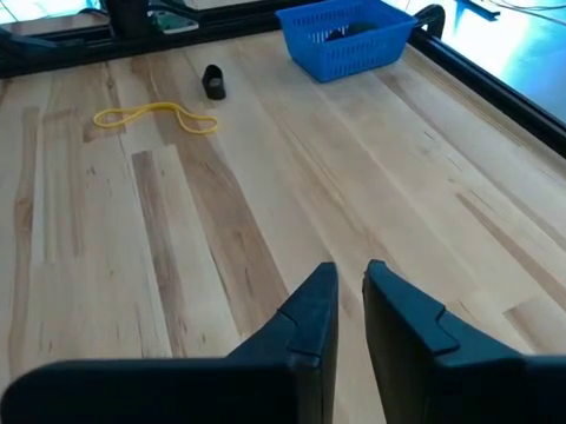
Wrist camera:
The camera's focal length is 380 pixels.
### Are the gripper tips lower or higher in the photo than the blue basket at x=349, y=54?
lower

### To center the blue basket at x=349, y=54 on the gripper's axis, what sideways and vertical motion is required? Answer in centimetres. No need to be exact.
right 3 cm / up 7 cm

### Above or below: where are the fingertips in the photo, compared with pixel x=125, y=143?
below

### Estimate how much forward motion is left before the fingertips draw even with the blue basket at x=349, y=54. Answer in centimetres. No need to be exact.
about 41 cm

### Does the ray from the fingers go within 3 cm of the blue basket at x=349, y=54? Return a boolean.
false

